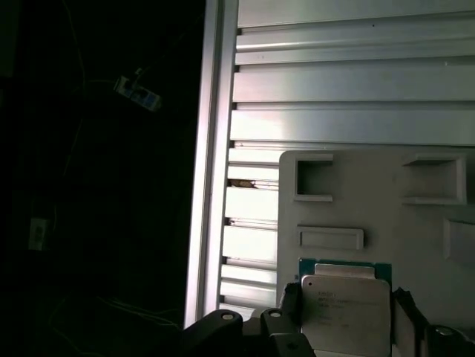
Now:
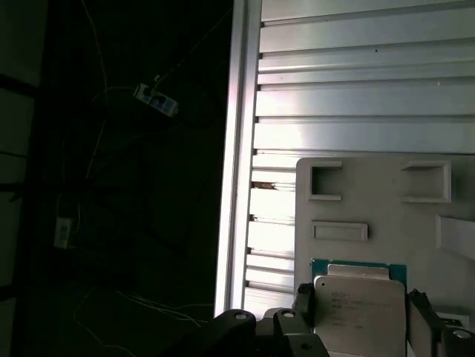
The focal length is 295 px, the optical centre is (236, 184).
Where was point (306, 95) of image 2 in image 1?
[292, 78]
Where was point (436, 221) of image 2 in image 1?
[444, 226]
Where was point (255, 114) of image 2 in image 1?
[232, 100]
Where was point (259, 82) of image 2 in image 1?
[237, 62]
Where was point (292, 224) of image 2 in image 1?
[275, 230]
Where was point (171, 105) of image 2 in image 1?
[153, 100]
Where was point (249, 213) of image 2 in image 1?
[225, 215]
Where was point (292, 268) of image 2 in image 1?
[273, 281]
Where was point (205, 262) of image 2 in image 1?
hidden
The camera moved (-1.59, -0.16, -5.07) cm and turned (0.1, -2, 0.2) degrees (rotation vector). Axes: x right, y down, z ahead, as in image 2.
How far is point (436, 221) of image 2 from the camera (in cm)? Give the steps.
In image 1: (444, 226)
Lens distortion: small
Without the rotation = (444, 226) rotated by (-0.1, 2, -0.2) degrees = (460, 227)
Shift in x = 460 - 436 = 24 px
Pixels from centre = 460 - 236 = 224 px
Depth = (focal length * move right - pixels from centre * move ahead) / shift = (295 * (-1.59) - 224 * (-5.07)) / 24 = (-469.05 - (-1135.68)) / 24 = 666.63 / 24 = 27.8 cm
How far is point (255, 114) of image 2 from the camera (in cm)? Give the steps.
In image 1: (232, 100)
Lens distortion: small
Without the rotation = (232, 100) rotated by (-0.1, 2, -0.2) degrees = (242, 101)
Shift in x = 242 - 255 = -13 px
Pixels from centre = 242 - 236 = 6 px
Depth = (focal length * move right - pixels from centre * move ahead) / shift = (295 * (-1.59) - 6 * (-5.07)) / (-13) = (-469.05 - (-30.42)) / (-13) = -438.63 / (-13) = 33.7 cm
